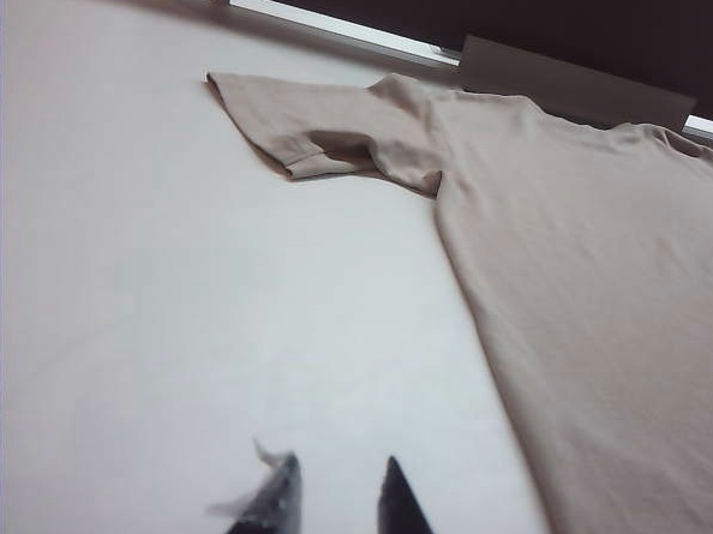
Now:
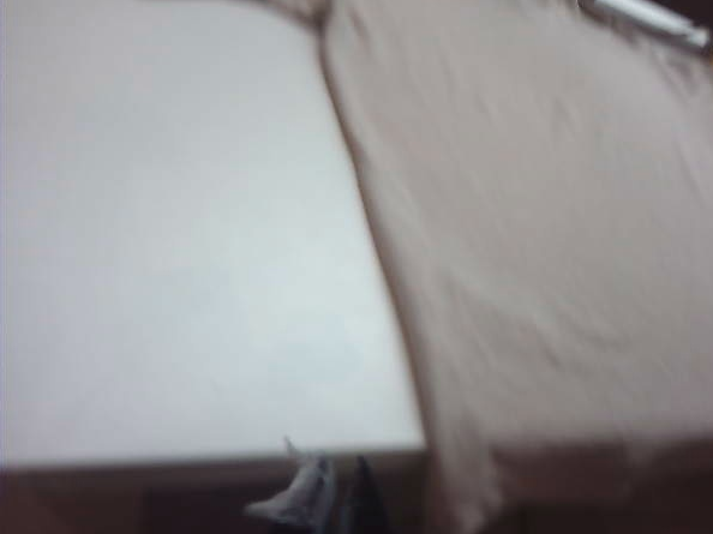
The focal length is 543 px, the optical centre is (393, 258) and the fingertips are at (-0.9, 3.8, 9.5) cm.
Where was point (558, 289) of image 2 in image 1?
[688, 438]
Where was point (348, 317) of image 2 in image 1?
[483, 470]
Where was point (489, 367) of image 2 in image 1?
[626, 525]
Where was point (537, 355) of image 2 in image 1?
[675, 511]
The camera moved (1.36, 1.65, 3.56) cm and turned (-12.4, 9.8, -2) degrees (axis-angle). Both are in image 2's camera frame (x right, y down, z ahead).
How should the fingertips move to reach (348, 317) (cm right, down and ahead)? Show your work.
Match in image 1: (483, 470)
Lens distortion: small
Without the rotation = (483, 470) rotated by (12.4, -9.8, 2) degrees = (382, 343)
Parallax in x = 382 − 348 = 34 px
Pixels from centre = 382 − 393 = -11 px
Depth = (focal length × move right − pixels from centre × move ahead) / parallax = (543 × 1.36 − (-11) × 3.56) / 34 = (738.48 − (-39.16)) / 34 = 777.64 / 34 = 22.9 cm
Right of the camera = (x − centre x) × depth / focal length = (348 − 393) × 22.9 / 543 = -1.9 cm
Down from the camera = (y − centre y) × depth / focal length = (317 − 258) × 22.9 / 543 = 2.5 cm
From the fingertips = (right, down, depth) − fingertips = (-1.9, 2.5, 22.9) − (-0.9, 3.8, 9.5) = (-1.0, -1.3, 13.4) cm
Is that point where the fingertips would close? no
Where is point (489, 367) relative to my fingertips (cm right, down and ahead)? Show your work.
Match in image 1: (626, 525)
Lens distortion: small, but the parallax is too slight for a reliable depth
Depth ≈ 24.6 cm
Right of the camera = (x − centre x) × depth / focal length = (489 − 393) × 24.6 / 543 = 4.3 cm
Down from the camera = (y − centre y) × depth / focal length = (367 − 258) × 24.6 / 543 = 4.9 cm
From the fingertips = (right, down, depth) − fingertips = (4.3, 4.9, 24.6) − (-0.9, 3.8, 9.5) = (5.2, 1.1, 15.1) cm
Is that point where the fingertips would close? no
